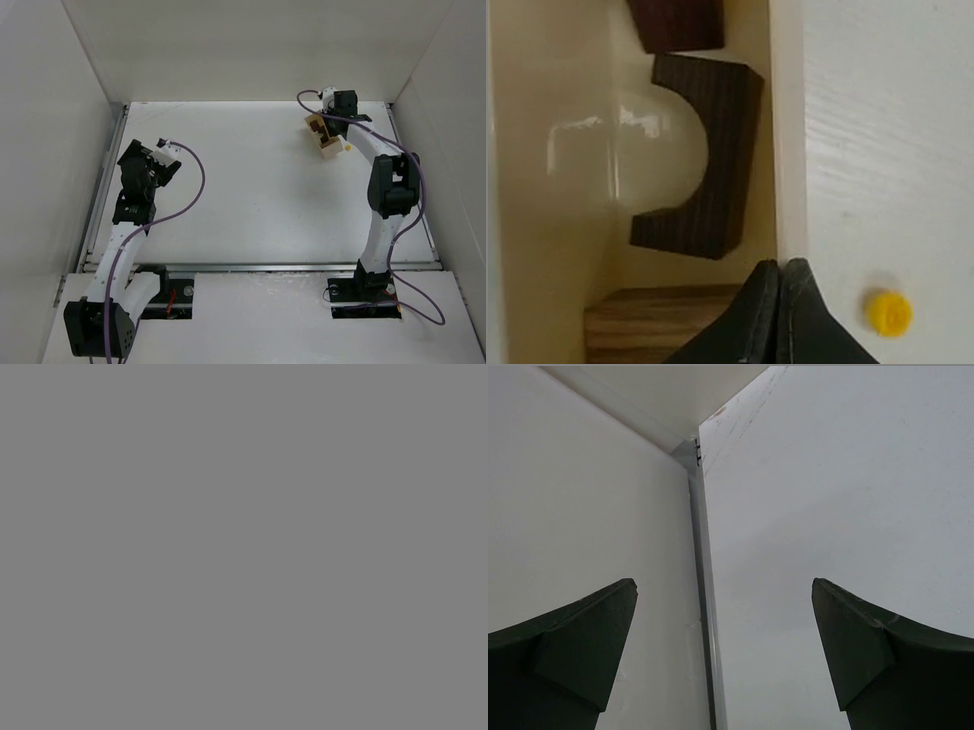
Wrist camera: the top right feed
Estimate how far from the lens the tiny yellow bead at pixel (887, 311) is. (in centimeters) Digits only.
24.4
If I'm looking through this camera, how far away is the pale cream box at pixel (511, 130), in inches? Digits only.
6.4
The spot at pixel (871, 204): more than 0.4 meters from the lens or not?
No.
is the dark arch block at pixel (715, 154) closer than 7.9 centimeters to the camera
No.
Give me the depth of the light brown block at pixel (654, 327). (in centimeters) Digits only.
17.6
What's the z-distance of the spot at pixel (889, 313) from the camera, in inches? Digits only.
9.6
